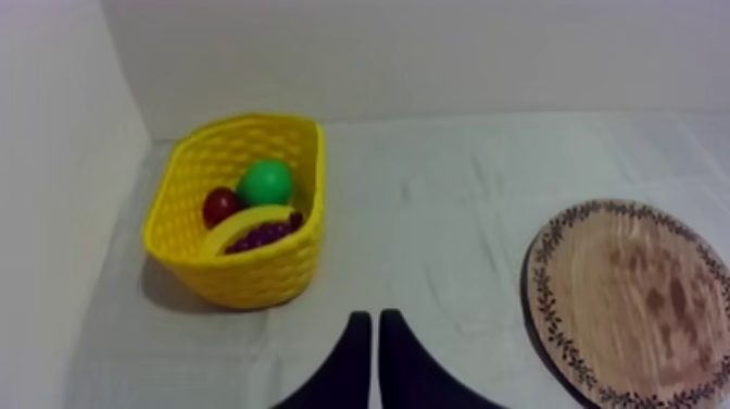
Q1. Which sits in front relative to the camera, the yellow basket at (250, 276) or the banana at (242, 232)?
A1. The yellow basket

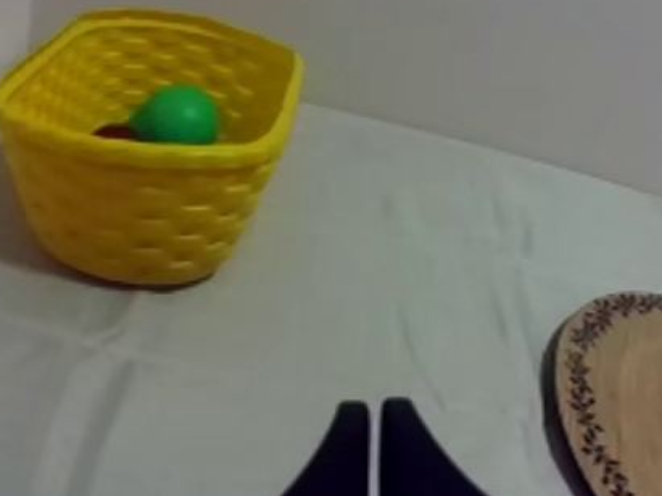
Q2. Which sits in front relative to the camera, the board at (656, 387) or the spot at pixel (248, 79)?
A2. The board at (656, 387)

